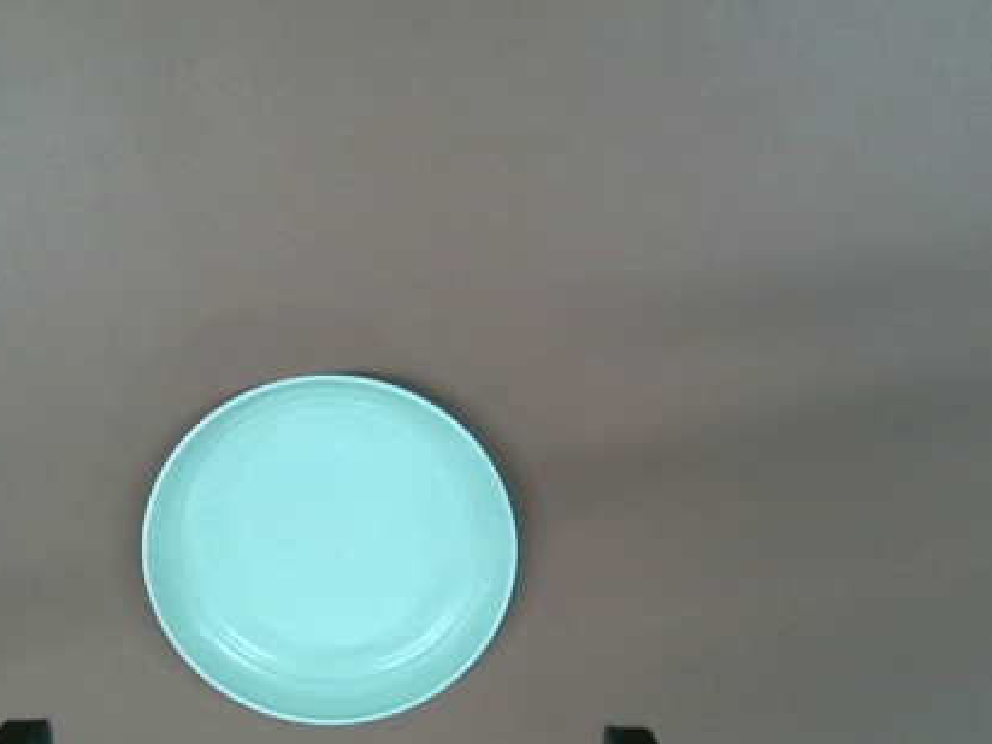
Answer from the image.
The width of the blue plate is 19.8 cm.
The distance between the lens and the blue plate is 51.2 cm.
